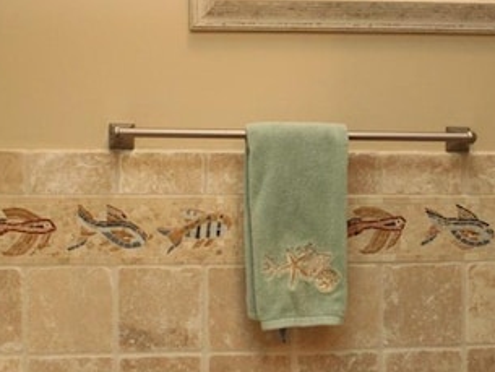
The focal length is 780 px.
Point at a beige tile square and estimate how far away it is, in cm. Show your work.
Position in the image: (70, 173)
Endpoints: (26, 173), (116, 173)
Apparent size = 116 - 26 = 90 px
True size ≈ 15.4 cm
Depth = focal length × true size / apparent size = 780 × 15.4 / 90 = 133.5 cm
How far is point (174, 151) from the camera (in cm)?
136.9
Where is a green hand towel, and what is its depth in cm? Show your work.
Position in the image: (296, 224)
Endpoints: (296, 124), (296, 325)
Apparent size = 325 - 124 = 201 px
True size ≈ 33.9 cm
Depth = focal length × true size / apparent size = 780 × 33.9 / 201 = 131.6 cm
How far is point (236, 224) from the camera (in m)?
1.38
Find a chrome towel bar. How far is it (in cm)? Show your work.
Position in the image: (417, 137)
Endpoints: (109, 134), (476, 137)
Apparent size = √((476 - 109)² + (137 - 134)²) = 367 px
True size ≈ 64.2 cm
Depth = focal length × true size / apparent size = 780 × 64.2 / 367 = 136.4 cm
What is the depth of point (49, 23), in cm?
137.4
